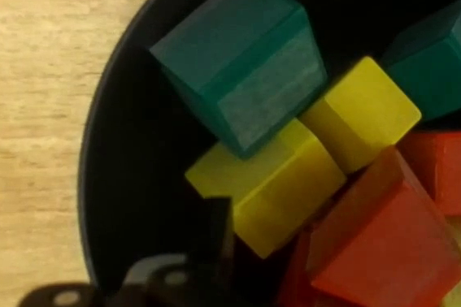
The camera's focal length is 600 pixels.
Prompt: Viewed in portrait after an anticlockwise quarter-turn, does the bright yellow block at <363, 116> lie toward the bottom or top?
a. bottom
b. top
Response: b

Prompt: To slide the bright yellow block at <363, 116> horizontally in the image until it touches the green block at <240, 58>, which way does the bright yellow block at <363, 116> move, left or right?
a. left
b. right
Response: a

